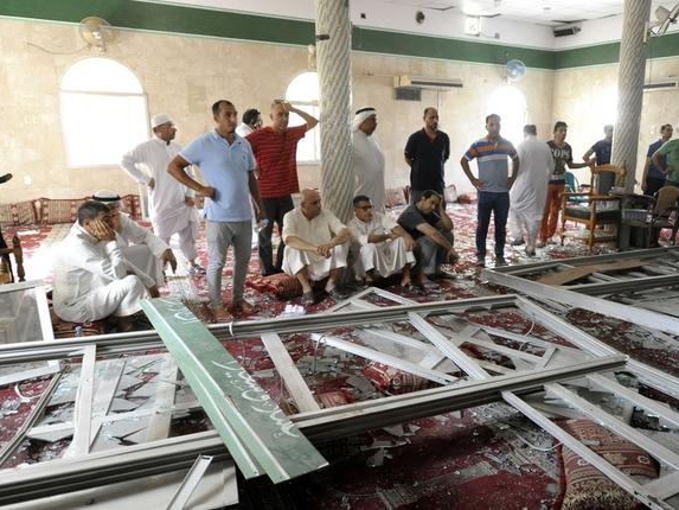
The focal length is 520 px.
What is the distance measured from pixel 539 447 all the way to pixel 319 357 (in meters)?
1.54

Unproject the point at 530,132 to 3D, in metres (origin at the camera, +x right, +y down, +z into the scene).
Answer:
(2.52, -1.62, 6.86)

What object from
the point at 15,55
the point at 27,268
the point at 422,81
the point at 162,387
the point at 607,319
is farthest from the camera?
the point at 422,81

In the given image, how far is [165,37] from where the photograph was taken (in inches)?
381

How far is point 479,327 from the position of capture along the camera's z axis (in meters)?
3.50

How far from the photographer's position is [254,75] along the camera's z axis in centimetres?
1052

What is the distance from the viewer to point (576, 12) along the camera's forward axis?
12490mm

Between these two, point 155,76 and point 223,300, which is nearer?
point 223,300

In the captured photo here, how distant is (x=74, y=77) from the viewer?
9360 mm

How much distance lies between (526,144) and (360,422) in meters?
5.66

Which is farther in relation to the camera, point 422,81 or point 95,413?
point 422,81

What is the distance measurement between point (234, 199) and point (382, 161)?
7.18ft

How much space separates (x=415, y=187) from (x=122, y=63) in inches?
256

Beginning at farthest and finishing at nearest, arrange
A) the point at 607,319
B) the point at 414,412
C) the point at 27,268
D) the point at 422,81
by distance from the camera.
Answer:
the point at 422,81 → the point at 27,268 → the point at 607,319 → the point at 414,412

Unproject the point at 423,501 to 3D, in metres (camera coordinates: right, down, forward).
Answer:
(0.34, 0.99, 2.10)

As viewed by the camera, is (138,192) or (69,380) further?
(138,192)

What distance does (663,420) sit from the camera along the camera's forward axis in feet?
7.37

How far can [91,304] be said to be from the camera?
3.81 m

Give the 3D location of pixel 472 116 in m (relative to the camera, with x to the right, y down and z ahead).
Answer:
(3.42, -3.56, 13.42)

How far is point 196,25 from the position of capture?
987 centimetres

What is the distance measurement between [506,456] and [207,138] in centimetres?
316

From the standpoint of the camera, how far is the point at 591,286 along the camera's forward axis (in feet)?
13.0

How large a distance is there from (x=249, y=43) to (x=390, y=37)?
3469 mm
